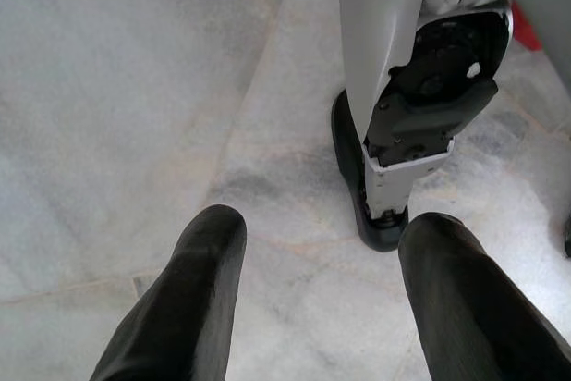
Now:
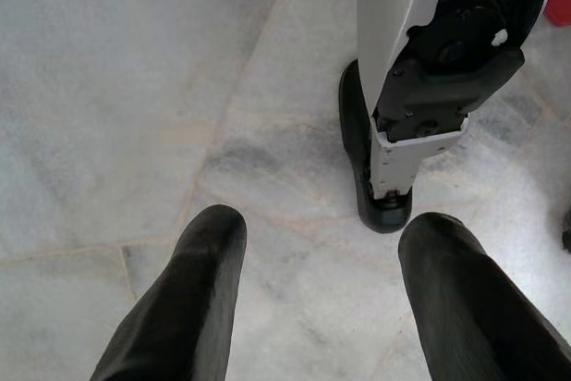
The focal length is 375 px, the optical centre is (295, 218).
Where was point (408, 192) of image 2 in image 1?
[404, 211]
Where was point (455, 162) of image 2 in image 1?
[449, 179]
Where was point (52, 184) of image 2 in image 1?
[67, 222]
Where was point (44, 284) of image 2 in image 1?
[61, 318]
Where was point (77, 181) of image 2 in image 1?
[90, 218]
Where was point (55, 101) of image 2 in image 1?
[70, 145]
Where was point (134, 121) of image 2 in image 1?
[142, 159]
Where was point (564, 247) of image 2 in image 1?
[567, 256]
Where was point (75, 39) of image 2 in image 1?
[87, 88]
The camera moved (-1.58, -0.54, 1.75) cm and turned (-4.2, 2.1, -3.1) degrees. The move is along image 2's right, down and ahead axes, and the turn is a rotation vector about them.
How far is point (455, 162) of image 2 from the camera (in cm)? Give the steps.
Same point in image 1: (449, 179)
Lens distortion: small
Without the rotation = (449, 179) rotated by (4.2, -2.1, 3.1) degrees = (437, 160)
Parallax in x = 437 - 455 = -18 px
Pixels from centre = 437 - 295 = 142 px
Depth = (focal length · move right - pixels from centre · move ahead) / parallax = (375 · (-1.58) - 142 · 1.75) / (-18) = (-592.5 - 248.5) / (-18) = -841 / (-18) = 46.7 cm
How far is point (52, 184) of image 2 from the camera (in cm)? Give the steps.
Same point in image 1: (67, 222)
Lens distortion: small
Without the rotation = (67, 222) rotated by (4.2, -2.1, 3.1) degrees = (48, 181)
Parallax in x = 48 - 52 = -4 px, too small to triangulate
Depth by eye ≈ 47.1 cm
